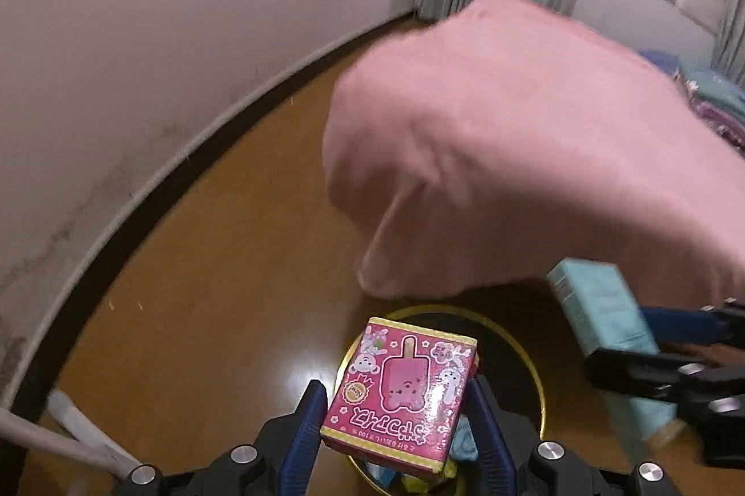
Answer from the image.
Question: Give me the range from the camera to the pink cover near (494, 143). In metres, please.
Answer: approximately 0.329 m

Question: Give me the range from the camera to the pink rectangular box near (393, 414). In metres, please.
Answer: approximately 0.107 m

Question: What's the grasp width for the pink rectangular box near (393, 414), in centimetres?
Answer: approximately 4.0 cm

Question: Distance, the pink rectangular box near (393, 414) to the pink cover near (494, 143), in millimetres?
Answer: approximately 315 mm

